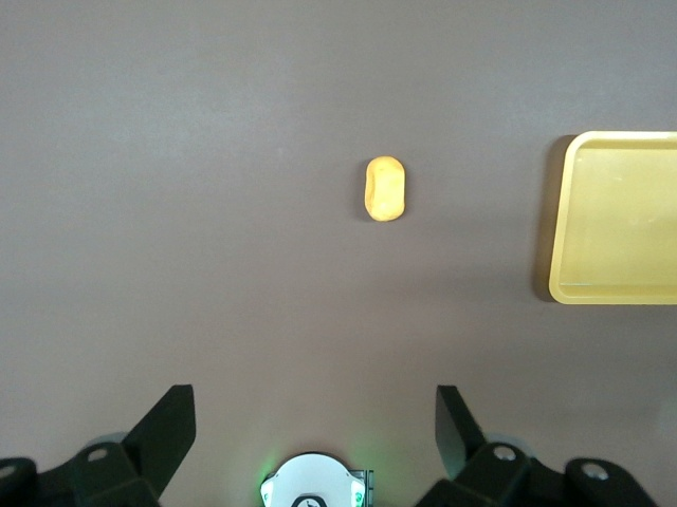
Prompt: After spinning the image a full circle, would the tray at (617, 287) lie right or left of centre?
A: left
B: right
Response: B

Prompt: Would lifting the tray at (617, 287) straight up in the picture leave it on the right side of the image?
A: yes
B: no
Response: A

